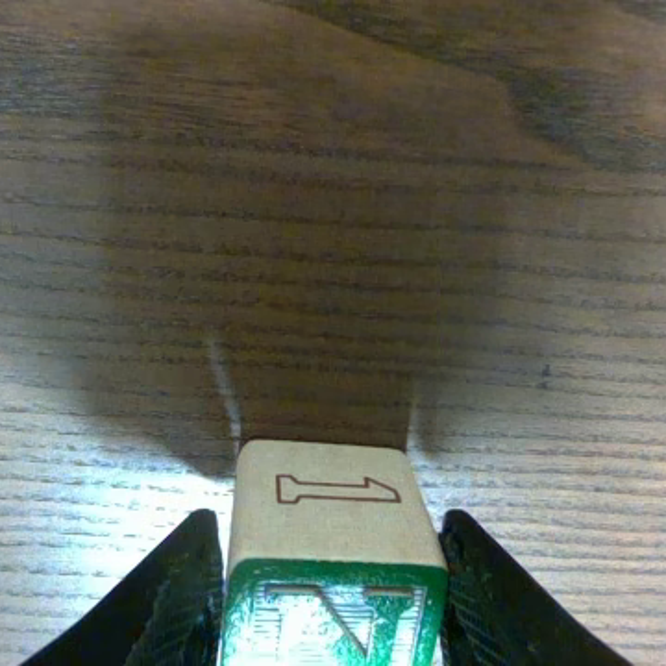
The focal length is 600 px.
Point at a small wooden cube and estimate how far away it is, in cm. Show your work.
Position in the image: (337, 563)
Edge pixels: (231, 551), (445, 565)
Size in the image = √((445 − 231)² + (565 − 551)²) = 214 px
Actual size ≈ 2.8 cm
Distance = focal length × actual size / size in the image = 600 × 2.8 / 214 = 7.9 cm
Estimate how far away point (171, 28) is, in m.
0.082
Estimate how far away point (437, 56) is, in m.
0.086
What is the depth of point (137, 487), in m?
0.105
